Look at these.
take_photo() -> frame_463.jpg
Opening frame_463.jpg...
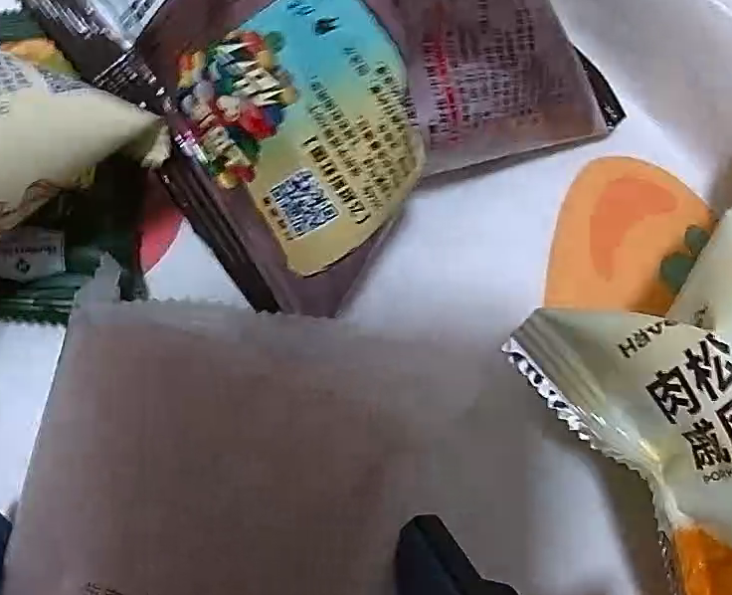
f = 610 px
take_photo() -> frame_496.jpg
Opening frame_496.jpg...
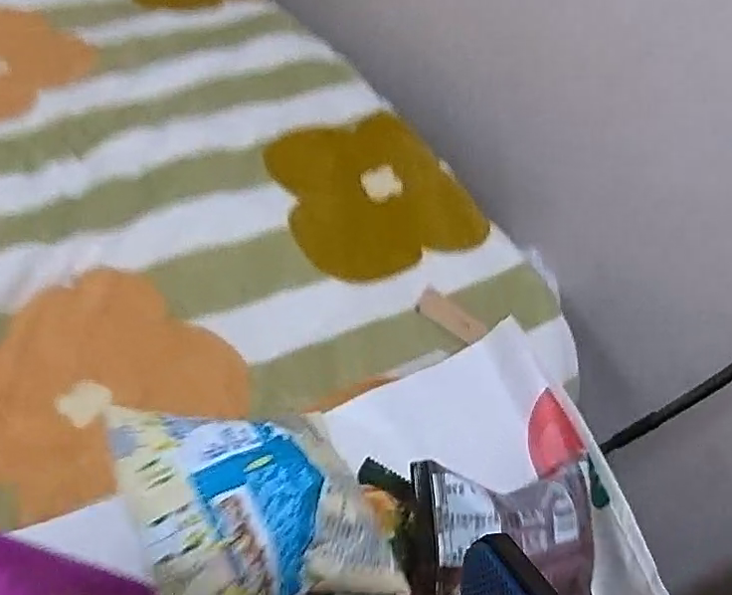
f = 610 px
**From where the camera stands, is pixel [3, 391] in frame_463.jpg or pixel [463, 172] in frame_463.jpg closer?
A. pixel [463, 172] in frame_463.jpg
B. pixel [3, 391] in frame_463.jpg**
B

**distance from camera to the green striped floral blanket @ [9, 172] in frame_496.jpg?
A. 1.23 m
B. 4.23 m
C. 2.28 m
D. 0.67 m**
D

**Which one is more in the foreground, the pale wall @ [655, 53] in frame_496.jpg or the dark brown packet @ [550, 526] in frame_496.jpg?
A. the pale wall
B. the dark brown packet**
B

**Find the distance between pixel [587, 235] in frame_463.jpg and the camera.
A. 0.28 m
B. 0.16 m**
B

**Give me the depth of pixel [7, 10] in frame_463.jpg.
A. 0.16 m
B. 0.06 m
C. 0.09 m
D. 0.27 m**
A

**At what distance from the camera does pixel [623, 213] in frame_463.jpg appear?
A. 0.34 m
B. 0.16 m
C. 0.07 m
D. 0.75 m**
B

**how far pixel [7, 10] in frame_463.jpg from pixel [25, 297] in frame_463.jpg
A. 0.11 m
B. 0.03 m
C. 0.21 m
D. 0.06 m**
A

